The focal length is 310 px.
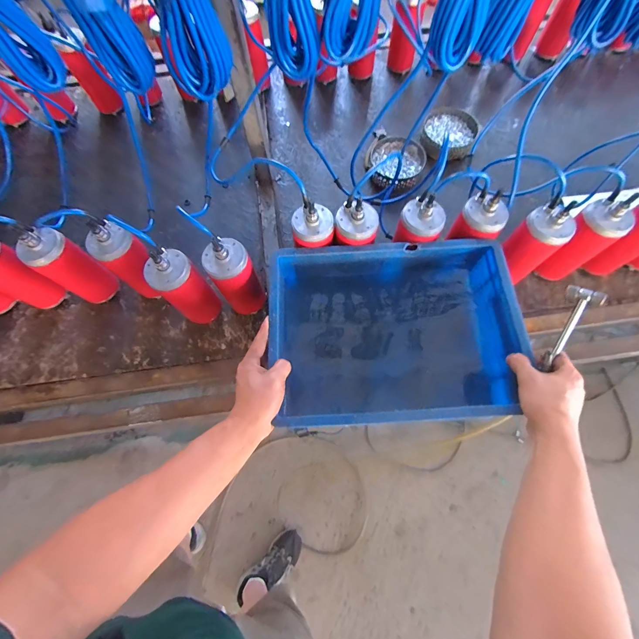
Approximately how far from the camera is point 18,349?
638 mm

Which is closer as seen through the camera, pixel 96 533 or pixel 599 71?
pixel 96 533

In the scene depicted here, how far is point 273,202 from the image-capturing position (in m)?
0.763

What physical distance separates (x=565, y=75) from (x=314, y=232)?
0.959m

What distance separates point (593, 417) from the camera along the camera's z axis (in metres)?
1.294

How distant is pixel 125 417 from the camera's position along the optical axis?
589 mm

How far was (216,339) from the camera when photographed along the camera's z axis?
2.101ft

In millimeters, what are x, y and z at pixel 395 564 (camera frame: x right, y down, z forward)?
(273, 881, 1112)

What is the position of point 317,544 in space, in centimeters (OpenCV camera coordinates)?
(-0.6, 83.1, 114.2)

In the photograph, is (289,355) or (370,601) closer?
(289,355)

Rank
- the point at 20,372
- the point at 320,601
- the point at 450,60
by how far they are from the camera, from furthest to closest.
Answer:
the point at 320,601 → the point at 20,372 → the point at 450,60

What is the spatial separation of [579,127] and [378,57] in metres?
0.609

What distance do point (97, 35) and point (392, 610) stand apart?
1.595m

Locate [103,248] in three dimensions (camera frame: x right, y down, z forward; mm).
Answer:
(-367, -121, 525)

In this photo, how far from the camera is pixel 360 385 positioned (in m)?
0.595

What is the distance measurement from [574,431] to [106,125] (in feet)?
3.909

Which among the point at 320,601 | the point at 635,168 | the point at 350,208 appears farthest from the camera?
the point at 320,601

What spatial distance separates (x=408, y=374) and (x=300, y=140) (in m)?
0.668

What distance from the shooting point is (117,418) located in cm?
58.9

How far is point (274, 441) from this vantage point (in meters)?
1.269

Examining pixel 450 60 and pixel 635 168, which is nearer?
pixel 450 60

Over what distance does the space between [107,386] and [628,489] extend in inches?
72.28

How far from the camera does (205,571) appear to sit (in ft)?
3.632
